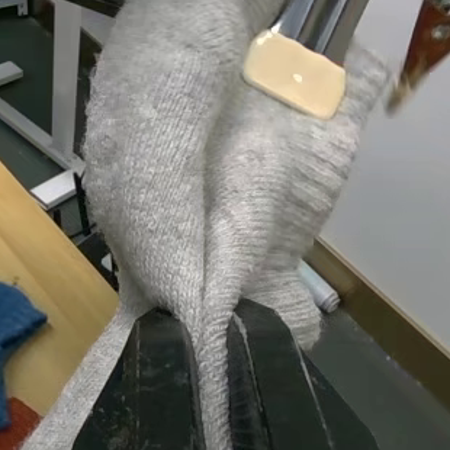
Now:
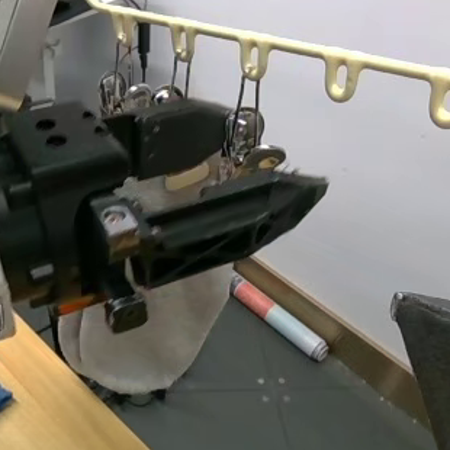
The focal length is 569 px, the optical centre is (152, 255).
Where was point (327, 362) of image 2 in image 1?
[336, 314]
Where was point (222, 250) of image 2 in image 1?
moved
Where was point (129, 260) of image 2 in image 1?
moved
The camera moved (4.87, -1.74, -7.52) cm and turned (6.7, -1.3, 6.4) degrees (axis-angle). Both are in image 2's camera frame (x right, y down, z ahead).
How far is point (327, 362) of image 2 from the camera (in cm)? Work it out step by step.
In image 1: (336, 314)
Lens distortion: small
Without the rotation = (336, 314) rotated by (-6.7, 1.3, -6.4) degrees = (363, 361)
Disparity in x = 363 - 327 = 36 px
Pixels from centre = 363 - 152 = 211 px
Depth = (focal length · move right - pixels from centre · move ahead) / disparity = (569 · 4.87 - 211 · (-7.52)) / 36 = (2771.03 - (-1586.72)) / 36 = 4357.75 / 36 = 121.0 cm
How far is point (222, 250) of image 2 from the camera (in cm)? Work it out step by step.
In image 1: it moved, so can't triangulate
Depth by eye ≈ 18.8 cm
